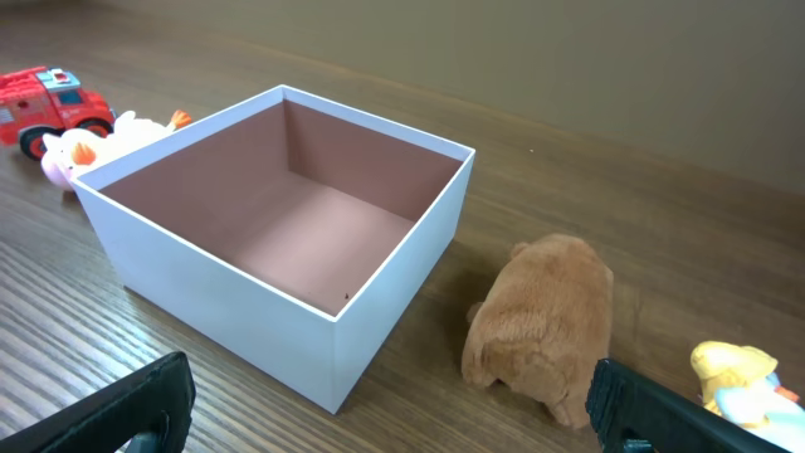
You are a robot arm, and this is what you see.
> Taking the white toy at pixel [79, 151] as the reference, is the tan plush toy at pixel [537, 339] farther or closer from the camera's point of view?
closer
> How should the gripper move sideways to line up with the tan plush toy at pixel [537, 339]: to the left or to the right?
right
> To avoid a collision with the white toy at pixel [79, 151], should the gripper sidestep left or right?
right
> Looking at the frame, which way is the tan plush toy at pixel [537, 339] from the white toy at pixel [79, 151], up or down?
down
